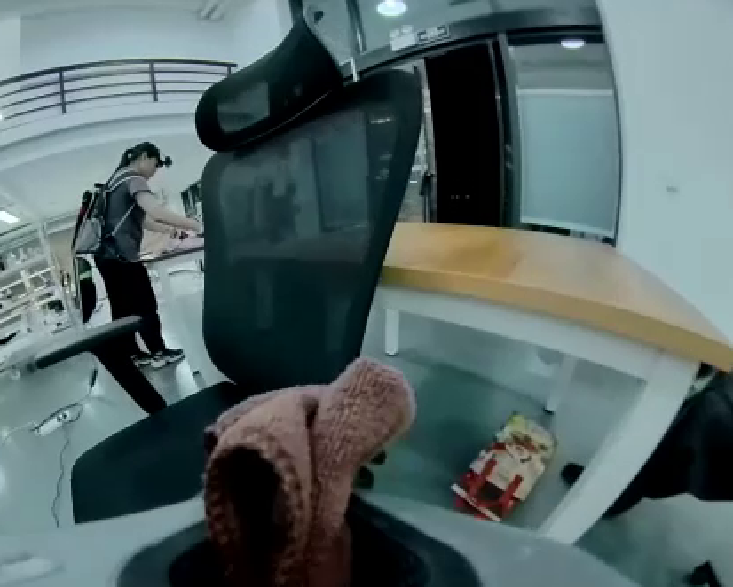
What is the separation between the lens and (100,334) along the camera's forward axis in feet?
1.197

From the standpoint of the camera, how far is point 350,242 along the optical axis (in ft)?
1.089

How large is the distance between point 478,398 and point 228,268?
46.69 inches

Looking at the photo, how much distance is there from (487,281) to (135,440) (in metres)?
0.663

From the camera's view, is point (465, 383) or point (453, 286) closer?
point (453, 286)

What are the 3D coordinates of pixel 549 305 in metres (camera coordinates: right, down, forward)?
(0.173, 0.005, 0.243)

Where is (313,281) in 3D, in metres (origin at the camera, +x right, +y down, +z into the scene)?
(-0.072, -0.018, 0.367)

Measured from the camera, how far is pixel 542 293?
243 mm

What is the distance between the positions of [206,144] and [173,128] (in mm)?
3680

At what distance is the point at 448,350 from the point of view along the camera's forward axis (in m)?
1.596

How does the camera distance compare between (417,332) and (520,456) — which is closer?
(520,456)

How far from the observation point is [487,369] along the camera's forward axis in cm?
139.9

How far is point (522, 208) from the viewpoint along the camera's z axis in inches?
93.26

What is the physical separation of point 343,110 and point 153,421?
2.210 feet

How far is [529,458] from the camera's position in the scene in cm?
67.5

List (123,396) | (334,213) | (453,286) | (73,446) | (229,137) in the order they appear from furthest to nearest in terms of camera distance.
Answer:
1. (123,396)
2. (73,446)
3. (229,137)
4. (334,213)
5. (453,286)

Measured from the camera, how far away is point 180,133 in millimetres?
2901

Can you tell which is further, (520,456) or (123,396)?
(123,396)

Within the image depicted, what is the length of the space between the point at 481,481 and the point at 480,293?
0.672 m

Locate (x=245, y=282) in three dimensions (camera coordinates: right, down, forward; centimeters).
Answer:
(-21.2, -2.5, 45.1)

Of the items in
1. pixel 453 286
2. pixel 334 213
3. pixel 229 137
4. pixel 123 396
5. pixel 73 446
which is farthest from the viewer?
pixel 123 396

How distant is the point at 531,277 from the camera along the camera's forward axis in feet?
0.929

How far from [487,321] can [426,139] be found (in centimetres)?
294.1
